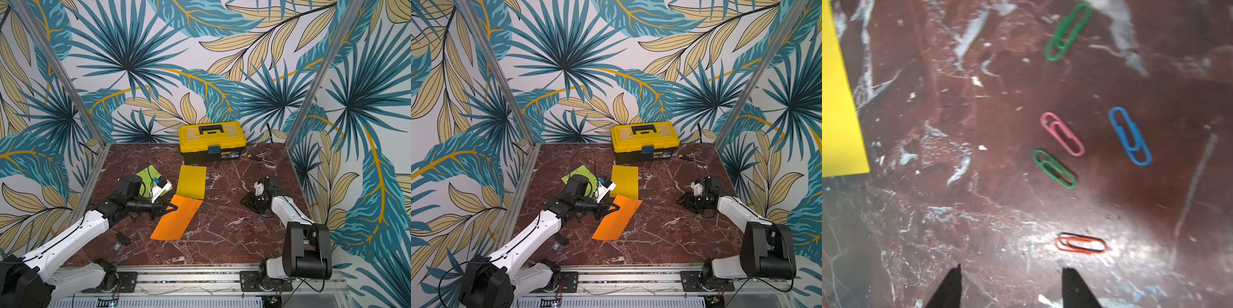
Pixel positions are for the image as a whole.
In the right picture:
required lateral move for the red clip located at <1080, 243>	right
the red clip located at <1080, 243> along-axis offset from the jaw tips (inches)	1.3
